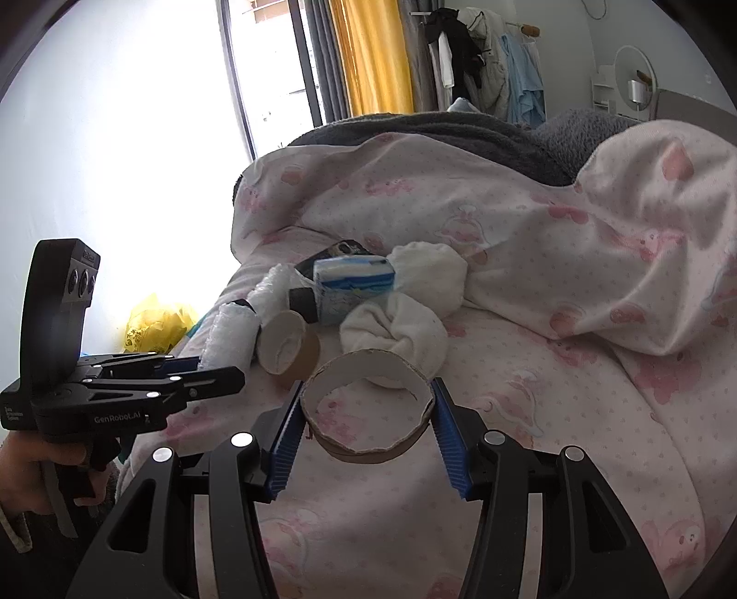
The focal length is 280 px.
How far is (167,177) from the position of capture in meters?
1.105

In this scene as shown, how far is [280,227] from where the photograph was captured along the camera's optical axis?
43.6 centimetres

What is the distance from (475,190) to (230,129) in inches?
89.05

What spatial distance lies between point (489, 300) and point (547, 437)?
0.130 metres

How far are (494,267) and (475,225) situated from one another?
4.0 cm

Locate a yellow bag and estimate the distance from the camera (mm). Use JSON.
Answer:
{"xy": [154, 321], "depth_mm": 875}

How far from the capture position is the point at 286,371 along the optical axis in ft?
0.564

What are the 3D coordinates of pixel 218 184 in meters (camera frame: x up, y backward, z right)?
(0.860, -1.601, -1.016)

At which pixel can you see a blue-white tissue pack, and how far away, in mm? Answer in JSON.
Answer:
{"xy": [354, 285], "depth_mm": 192}

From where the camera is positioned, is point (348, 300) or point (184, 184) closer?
point (348, 300)

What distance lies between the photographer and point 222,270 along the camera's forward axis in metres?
1.423

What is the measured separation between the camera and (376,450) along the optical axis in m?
0.094

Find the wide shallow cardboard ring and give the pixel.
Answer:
[368,410]

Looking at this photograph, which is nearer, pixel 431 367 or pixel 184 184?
pixel 431 367

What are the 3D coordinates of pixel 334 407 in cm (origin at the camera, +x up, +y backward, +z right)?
(-6.0, -16.9, -2.1)

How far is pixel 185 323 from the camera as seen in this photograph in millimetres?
944

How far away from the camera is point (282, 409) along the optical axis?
96 millimetres

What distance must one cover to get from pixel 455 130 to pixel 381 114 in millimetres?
140

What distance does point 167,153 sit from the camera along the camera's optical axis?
3.515 feet

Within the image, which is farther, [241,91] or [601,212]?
[241,91]
